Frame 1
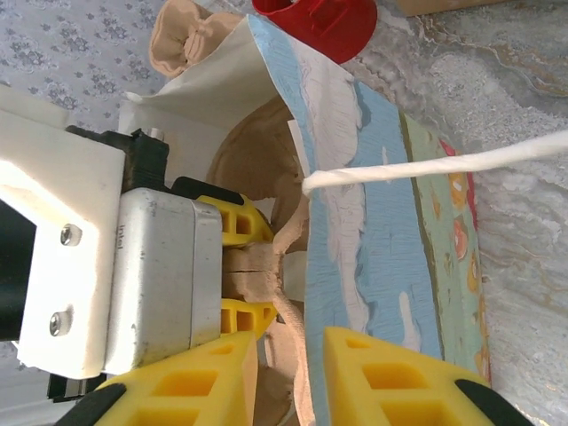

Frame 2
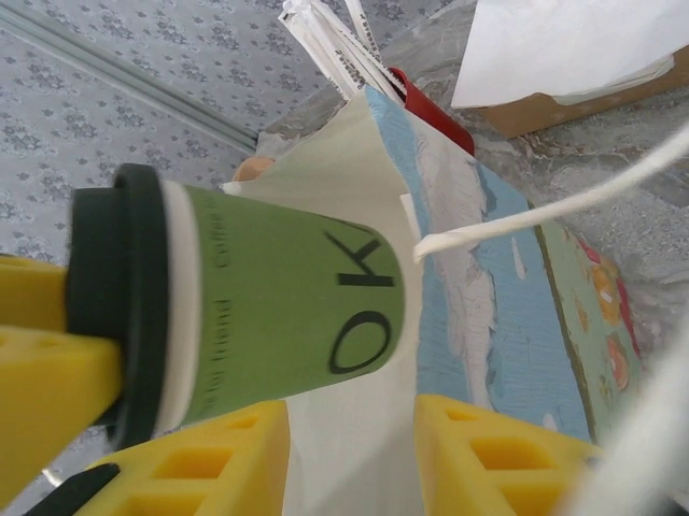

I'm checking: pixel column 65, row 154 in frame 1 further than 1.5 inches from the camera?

yes

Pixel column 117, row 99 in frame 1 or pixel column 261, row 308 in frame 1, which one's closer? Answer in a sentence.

It's pixel column 261, row 308 in frame 1.

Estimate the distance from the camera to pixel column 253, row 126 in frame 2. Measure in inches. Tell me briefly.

Roughly 34.8 inches from the viewpoint.

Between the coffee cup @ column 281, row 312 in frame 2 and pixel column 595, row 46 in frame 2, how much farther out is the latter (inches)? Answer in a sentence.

The gap is 8.4 inches.

